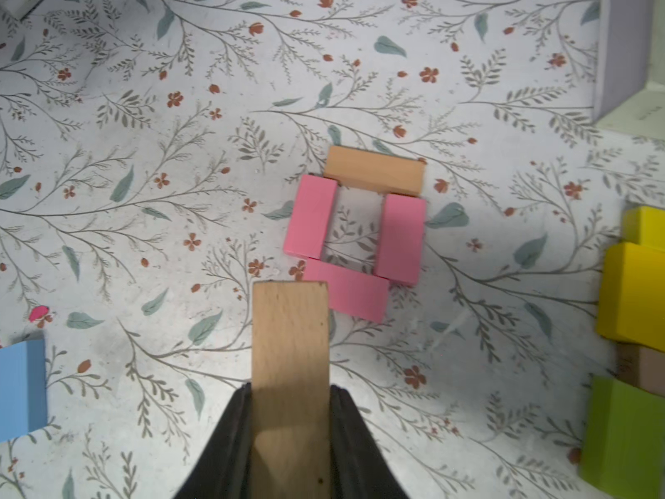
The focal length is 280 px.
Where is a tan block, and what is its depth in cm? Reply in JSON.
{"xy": [366, 170], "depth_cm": 21.9}
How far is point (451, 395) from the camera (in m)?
0.19
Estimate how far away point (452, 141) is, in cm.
23.3
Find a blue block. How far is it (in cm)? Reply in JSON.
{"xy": [17, 361], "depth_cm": 20.6}
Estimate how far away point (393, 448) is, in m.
0.18
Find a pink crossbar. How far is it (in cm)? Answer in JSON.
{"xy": [358, 292], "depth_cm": 19.7}
